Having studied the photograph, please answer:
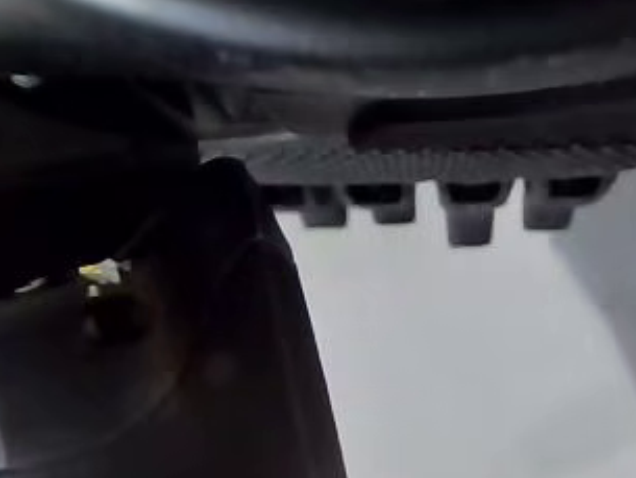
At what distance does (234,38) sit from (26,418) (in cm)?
3.8

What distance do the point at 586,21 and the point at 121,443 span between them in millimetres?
58

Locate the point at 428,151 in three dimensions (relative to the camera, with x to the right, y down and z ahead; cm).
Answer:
(1.4, -1.1, 7.9)

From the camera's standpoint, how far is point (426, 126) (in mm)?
74

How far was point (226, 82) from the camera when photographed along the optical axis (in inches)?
2.53

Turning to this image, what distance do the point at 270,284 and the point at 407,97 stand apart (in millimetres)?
24

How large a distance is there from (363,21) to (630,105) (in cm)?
3.0

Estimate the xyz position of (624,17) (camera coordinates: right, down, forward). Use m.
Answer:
(0.030, -0.021, 0.061)

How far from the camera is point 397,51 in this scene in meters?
0.062

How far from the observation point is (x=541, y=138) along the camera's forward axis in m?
0.076

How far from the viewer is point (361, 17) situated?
0.203 ft

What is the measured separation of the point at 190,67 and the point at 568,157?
4.8 centimetres

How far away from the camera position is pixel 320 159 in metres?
0.083

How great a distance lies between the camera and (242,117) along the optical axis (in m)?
0.070

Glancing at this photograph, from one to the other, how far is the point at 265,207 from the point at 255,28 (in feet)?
0.070

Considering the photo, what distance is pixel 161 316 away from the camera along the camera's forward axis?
0.171ft

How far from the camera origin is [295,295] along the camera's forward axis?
7.0 cm

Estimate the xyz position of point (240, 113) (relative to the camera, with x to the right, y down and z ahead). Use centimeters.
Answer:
(-0.8, -1.3, 7.0)
